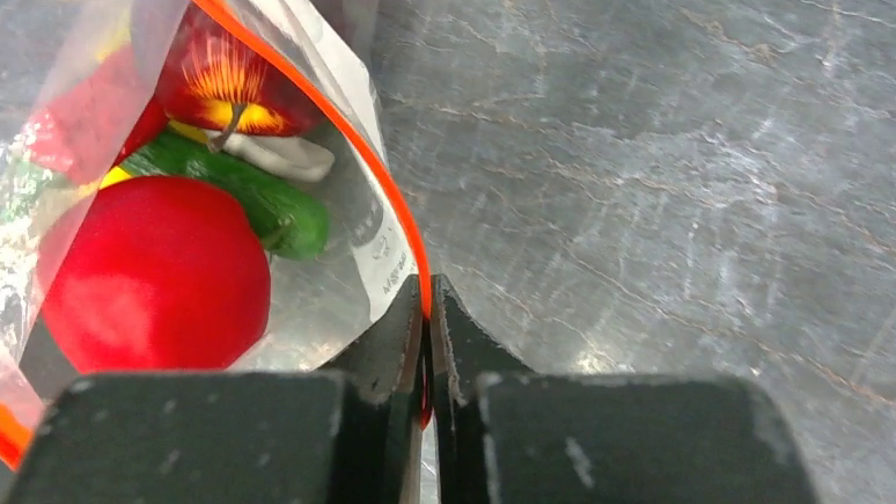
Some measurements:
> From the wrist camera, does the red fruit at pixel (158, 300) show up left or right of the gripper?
Left
